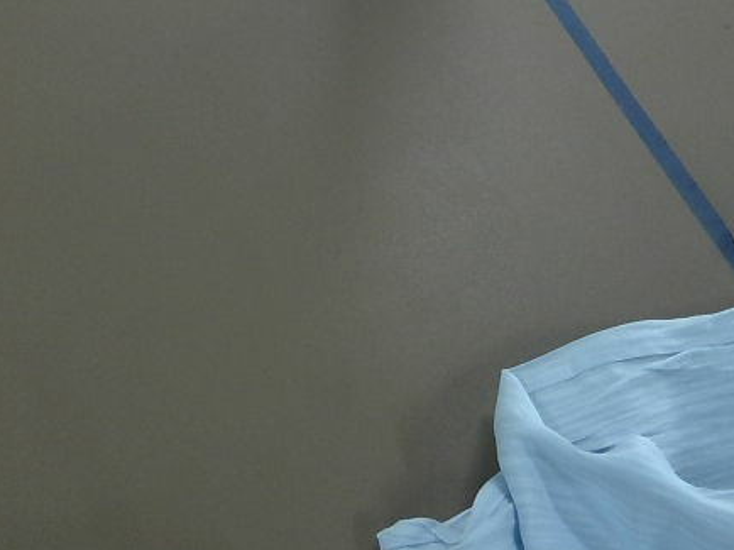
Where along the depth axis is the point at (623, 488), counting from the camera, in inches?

9.6in

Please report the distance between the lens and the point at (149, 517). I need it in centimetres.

26.8cm

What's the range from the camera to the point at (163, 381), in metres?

0.290m

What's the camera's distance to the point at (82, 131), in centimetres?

33.8cm

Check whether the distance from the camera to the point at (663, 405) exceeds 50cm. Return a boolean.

false

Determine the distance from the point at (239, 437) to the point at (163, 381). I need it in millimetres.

36mm

